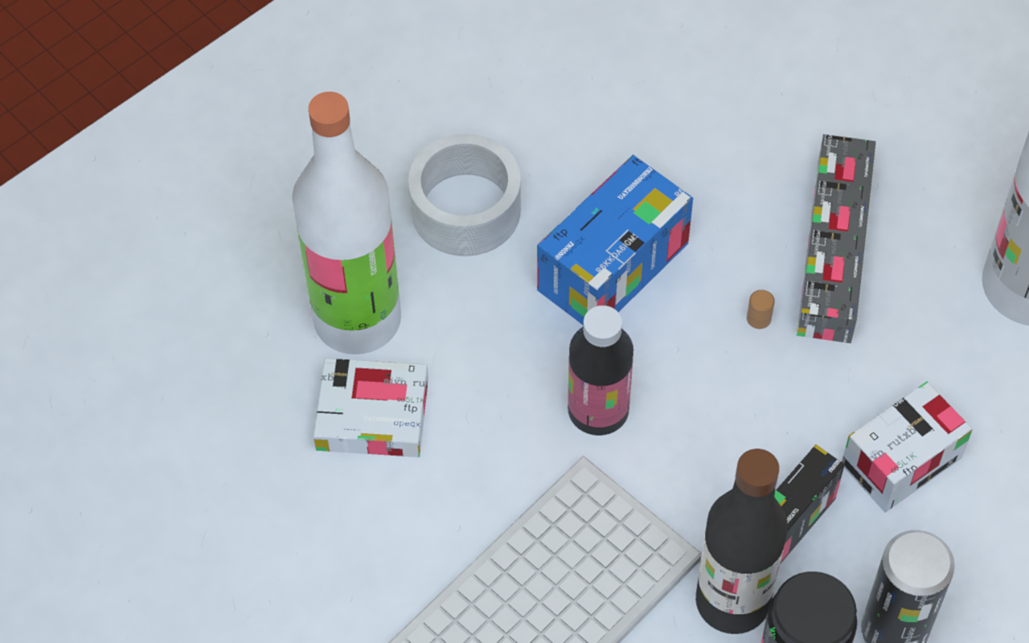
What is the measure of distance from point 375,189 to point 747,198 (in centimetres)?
39.5

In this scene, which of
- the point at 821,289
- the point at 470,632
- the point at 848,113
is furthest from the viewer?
the point at 848,113

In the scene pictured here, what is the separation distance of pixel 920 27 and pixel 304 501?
73.7 centimetres

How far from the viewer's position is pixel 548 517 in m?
1.756

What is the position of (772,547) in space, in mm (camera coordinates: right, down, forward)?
(190, 167, 1601)

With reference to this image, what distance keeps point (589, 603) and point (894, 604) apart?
0.243 metres

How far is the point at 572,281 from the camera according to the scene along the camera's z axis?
5.980ft

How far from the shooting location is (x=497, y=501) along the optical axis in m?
1.783

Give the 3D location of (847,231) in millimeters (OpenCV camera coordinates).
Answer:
(286, -78, 1867)

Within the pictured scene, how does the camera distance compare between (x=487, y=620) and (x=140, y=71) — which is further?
(x=140, y=71)

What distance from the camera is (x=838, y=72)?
2.005 meters

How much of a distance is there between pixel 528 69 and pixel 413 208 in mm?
205

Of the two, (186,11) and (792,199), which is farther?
(186,11)

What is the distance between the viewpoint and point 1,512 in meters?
1.782

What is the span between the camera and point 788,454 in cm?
180.2

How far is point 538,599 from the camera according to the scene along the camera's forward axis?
172.0 cm

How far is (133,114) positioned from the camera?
1988mm

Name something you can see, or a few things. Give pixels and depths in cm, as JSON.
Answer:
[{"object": "cylinder", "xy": [760, 309], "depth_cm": 183.7}]
